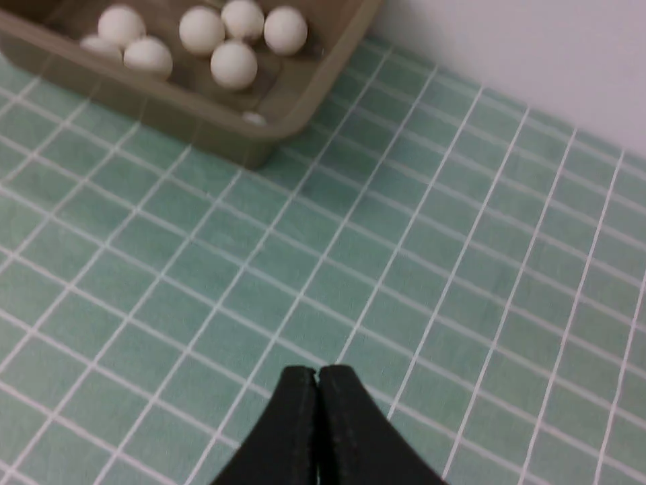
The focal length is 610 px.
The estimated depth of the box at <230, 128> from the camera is 38.1 centimeters.
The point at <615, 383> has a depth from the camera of 43.7 centimeters.
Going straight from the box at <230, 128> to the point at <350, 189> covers 12.9 centimeters.
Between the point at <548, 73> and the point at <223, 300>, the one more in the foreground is the point at <223, 300>.
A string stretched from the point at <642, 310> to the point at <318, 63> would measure 32.1 centimeters.
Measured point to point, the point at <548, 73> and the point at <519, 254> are 16.0 centimeters apart.
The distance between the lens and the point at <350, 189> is 47.8 centimeters.
